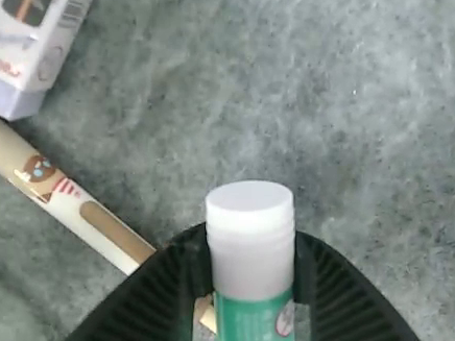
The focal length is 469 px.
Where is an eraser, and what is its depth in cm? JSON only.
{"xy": [38, 15], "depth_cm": 11.4}
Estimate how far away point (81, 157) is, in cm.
13.7
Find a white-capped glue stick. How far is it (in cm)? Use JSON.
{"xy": [251, 222], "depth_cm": 10.9}
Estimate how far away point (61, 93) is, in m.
0.132
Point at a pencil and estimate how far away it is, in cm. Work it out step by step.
Location: (53, 192)
Endpoints: (22, 192), (48, 158)
Apparent span = sqrt((48 - 22)^2 + (192 - 158)^2) = 43 px
Physical span: about 1.1 cm
Distance from the camera = focal length * physical span / apparent span = 469 * 1.1 / 43 = 12.0 cm
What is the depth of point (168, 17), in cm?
12.9
